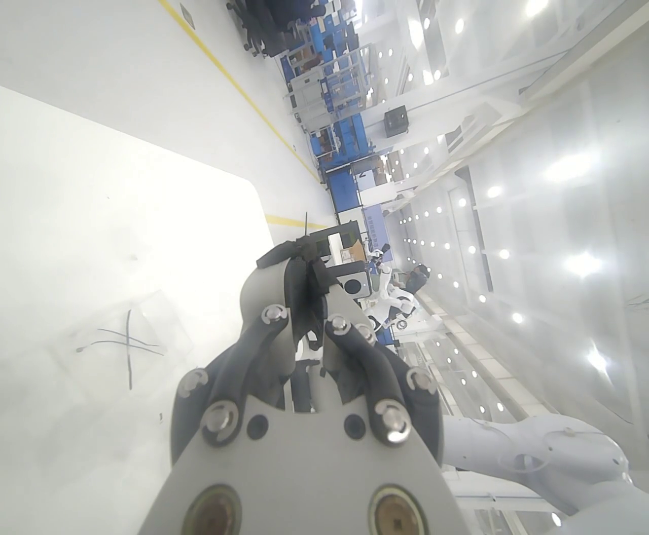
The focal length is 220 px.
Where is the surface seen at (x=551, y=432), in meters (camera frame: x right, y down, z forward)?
(0.407, 0.284, 0.385)

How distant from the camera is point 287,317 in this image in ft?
0.303

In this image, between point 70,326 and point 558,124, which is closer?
point 70,326

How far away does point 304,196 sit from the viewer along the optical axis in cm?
416.4

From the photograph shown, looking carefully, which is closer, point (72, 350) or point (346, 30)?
point (72, 350)

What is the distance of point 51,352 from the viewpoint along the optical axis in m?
0.209

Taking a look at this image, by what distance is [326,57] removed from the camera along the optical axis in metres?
4.728

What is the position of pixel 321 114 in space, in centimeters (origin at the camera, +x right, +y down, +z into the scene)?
(20.0, -334.9, 500.3)

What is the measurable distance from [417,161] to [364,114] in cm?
244.5

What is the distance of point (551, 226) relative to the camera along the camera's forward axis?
12.859 ft

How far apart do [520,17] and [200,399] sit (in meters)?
6.091

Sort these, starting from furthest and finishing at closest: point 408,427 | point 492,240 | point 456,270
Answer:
1. point 456,270
2. point 492,240
3. point 408,427

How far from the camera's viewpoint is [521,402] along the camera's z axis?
14.657 ft

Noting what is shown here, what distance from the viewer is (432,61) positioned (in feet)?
15.684

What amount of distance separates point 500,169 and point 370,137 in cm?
283.5

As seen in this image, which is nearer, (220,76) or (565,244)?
(220,76)

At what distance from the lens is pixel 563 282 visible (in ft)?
12.683

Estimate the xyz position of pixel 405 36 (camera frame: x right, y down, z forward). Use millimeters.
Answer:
(1955, -4805, 4751)

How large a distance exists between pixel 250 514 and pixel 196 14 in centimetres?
316.8

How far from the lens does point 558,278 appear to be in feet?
12.902

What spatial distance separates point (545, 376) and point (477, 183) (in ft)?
14.055

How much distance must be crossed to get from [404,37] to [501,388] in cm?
764.8

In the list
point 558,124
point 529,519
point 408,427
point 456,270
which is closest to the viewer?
point 408,427
